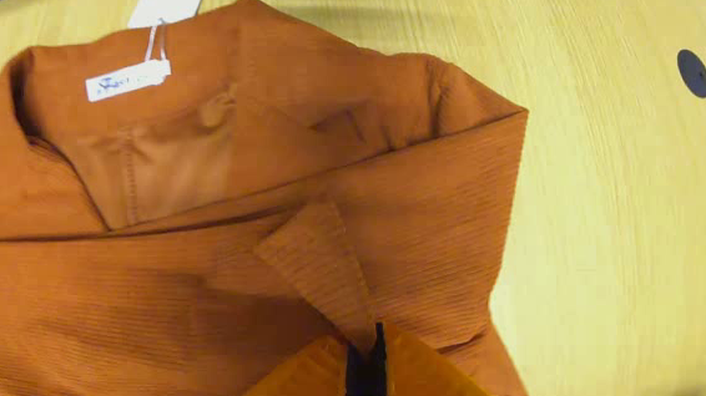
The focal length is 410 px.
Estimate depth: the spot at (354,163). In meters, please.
0.208 meters from the camera.
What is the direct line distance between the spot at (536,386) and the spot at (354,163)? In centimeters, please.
~19.5 centimeters
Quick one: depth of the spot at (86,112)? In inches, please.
The spot at (86,112) sits about 7.8 inches away.
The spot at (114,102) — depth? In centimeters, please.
20.1 centimeters.
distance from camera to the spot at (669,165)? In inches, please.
It's about 9.2 inches away.
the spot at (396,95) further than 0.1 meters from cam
Yes.
